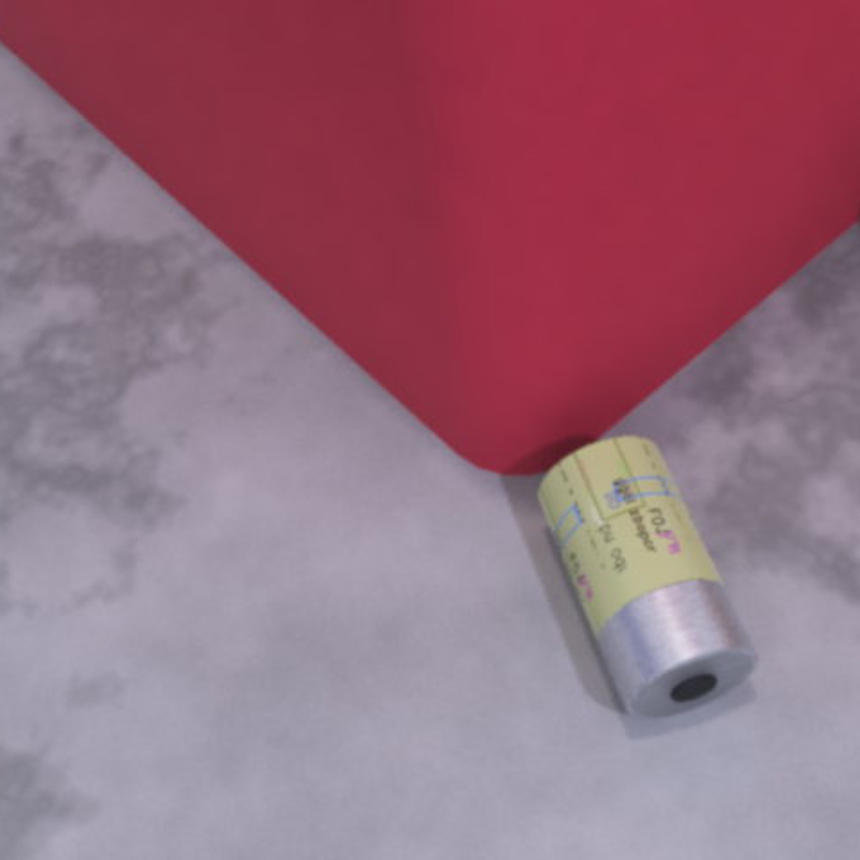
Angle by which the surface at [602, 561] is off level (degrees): 40°
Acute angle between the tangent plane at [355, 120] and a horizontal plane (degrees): 90°
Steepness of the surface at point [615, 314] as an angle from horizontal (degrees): 90°
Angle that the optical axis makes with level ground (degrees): 57°
